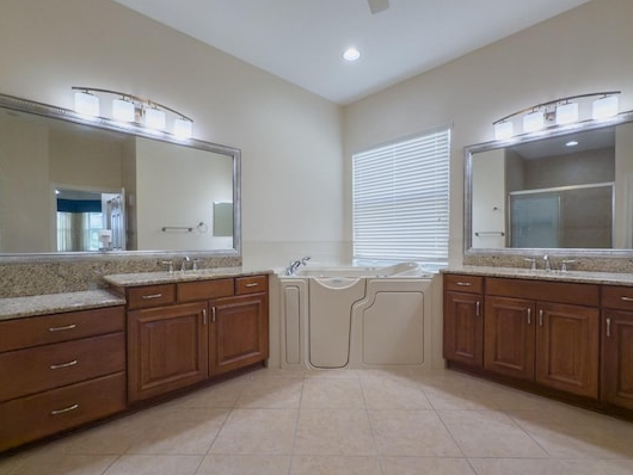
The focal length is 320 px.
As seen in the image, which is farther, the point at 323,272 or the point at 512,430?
the point at 323,272

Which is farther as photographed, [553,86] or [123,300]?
[553,86]

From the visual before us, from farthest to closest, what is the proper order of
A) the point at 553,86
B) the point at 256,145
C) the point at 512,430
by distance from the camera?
1. the point at 256,145
2. the point at 553,86
3. the point at 512,430

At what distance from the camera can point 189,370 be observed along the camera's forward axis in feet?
7.01

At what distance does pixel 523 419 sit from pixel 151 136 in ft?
10.5

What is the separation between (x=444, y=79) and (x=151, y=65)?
260 centimetres

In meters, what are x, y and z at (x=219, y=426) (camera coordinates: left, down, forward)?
(0.56, 1.09, 1.80)

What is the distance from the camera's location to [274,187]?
10.8 ft

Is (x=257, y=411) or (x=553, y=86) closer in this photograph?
(x=257, y=411)

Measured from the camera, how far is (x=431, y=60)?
3.04 metres

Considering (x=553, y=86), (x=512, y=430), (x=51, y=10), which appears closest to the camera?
(x=512, y=430)

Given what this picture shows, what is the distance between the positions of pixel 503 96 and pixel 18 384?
3.78 metres

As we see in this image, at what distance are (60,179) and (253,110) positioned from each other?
173 centimetres

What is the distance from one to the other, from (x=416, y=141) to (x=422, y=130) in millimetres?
127

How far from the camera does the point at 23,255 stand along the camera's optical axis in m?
1.92

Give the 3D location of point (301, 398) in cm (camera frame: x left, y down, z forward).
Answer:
(10, 109, 213)

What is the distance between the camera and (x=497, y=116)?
9.10 feet

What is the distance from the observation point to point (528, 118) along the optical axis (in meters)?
2.54

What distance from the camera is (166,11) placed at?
2.44m

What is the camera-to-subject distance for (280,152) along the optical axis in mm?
3360

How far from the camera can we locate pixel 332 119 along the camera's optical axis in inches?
153

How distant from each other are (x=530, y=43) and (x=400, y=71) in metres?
1.09

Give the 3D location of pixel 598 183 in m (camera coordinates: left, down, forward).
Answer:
(-2.04, -0.39, 2.28)
